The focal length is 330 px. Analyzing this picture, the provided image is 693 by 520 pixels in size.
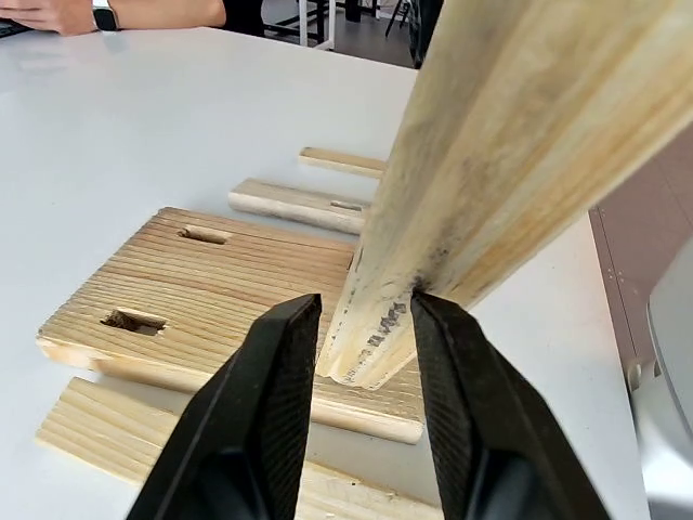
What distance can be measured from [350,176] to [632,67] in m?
0.343

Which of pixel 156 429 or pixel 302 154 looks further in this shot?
pixel 302 154

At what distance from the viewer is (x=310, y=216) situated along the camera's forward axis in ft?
1.011

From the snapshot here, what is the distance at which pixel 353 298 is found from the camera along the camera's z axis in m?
0.120

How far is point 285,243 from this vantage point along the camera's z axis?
25.7 centimetres

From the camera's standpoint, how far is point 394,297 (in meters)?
0.107

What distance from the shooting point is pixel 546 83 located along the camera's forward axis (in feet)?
0.206

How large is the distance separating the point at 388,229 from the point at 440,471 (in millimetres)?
58

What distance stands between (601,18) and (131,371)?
237 mm

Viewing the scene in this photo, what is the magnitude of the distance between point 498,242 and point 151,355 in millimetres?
188

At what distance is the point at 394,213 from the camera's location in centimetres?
8.2

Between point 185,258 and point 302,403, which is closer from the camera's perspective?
point 302,403

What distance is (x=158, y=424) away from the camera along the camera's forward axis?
0.579ft

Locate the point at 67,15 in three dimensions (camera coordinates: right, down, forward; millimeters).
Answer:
(-546, -503, 603)

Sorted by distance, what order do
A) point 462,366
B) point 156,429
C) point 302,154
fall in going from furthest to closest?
1. point 302,154
2. point 156,429
3. point 462,366

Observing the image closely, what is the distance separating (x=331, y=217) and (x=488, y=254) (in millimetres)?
233

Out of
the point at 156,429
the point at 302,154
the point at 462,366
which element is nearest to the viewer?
the point at 462,366

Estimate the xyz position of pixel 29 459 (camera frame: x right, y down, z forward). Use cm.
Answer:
(-16.5, 9.0, 16.2)

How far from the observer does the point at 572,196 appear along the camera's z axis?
7.1 centimetres

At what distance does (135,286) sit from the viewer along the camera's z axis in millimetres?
213

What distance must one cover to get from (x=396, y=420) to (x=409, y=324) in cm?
8.1

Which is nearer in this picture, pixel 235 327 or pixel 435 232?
pixel 435 232

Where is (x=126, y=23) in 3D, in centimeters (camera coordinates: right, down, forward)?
(-47.6, -53.3, 67.1)
